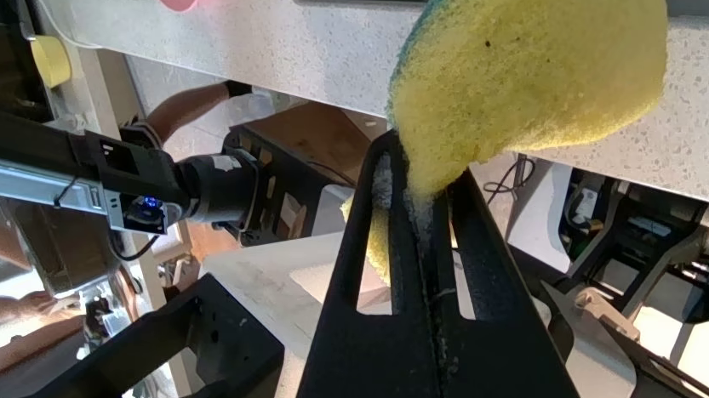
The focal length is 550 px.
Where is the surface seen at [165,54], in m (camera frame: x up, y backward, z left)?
(0.218, -0.811, 0.282)

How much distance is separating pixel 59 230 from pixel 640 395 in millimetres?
1272

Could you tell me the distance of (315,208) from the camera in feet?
2.13

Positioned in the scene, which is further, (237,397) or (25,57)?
(25,57)

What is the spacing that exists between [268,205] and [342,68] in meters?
0.26

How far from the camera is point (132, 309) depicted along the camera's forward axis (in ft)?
5.26

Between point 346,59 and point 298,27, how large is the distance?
3.04 inches

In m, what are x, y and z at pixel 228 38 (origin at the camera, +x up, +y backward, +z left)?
(0.196, -0.660, 0.153)

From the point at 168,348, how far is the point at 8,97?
1235mm

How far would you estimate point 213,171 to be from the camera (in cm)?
68.4

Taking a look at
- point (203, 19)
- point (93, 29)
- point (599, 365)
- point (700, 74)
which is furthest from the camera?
point (93, 29)

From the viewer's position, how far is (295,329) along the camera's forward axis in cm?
34.4

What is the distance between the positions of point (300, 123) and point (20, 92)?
78.9cm

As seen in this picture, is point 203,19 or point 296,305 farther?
point 203,19

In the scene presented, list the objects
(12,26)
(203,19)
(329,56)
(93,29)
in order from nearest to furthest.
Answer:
(329,56)
(203,19)
(93,29)
(12,26)

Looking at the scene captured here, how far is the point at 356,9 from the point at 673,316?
40.39 inches

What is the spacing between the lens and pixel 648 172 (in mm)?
336

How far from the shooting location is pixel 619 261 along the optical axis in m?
1.00

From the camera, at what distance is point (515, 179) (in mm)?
1231

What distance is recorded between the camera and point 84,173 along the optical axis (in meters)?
0.53

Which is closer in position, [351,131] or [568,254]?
[568,254]

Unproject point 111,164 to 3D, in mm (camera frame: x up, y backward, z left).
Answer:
(36, -565, 250)

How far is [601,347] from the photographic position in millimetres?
431
